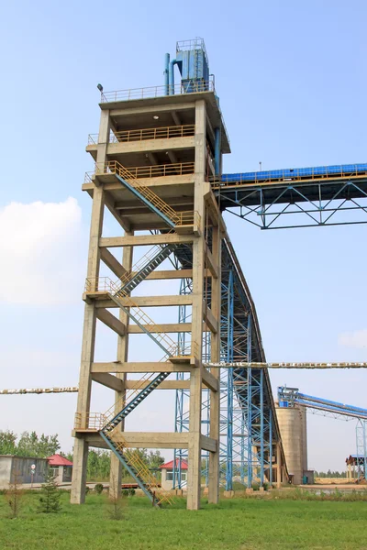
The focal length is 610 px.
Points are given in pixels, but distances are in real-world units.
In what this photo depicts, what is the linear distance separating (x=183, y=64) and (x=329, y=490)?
37.1m

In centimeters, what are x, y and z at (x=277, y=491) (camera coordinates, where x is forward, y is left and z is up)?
(4494, -689, -1590)

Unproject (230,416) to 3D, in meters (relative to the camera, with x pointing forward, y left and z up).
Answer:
(44.66, -3.44, -10.32)

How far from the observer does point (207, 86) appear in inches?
1428

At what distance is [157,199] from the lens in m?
34.4

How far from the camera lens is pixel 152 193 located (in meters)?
33.4

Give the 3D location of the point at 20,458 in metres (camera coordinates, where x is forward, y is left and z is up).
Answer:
(54.19, 14.39, -16.25)

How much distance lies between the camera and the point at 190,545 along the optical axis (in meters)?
15.5

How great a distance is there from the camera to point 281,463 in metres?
66.7

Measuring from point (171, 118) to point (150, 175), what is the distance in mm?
3934

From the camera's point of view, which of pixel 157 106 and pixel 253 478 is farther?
pixel 253 478

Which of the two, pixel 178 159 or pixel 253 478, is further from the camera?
pixel 253 478

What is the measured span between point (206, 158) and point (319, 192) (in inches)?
275

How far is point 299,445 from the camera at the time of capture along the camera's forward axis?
72438 mm

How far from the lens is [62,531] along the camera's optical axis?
1780 cm

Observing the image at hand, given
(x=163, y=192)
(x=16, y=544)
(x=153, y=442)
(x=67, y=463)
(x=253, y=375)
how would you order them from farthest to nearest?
(x=67, y=463) > (x=253, y=375) > (x=163, y=192) > (x=153, y=442) > (x=16, y=544)

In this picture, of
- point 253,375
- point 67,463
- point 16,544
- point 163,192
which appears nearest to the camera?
point 16,544

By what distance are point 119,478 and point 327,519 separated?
13.4 m

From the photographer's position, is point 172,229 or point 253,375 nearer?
point 172,229

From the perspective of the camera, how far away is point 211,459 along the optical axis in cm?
3366

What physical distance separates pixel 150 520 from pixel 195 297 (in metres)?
11.9

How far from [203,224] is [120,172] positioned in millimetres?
6065

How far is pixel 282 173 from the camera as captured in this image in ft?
112
